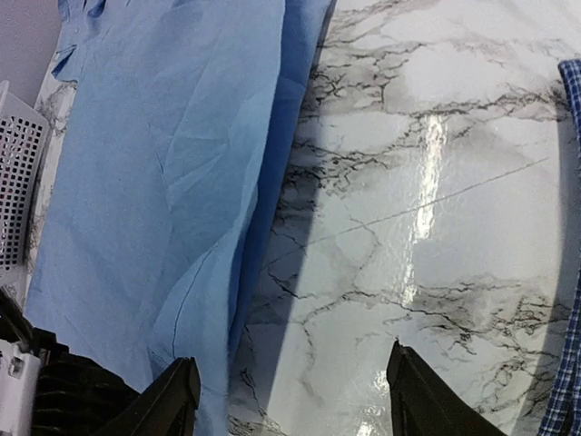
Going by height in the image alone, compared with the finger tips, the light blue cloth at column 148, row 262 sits higher.
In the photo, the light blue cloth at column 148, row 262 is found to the left of the gripper.
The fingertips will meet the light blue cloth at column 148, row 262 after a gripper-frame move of 109 mm to the left, 50 mm down and 134 mm forward.
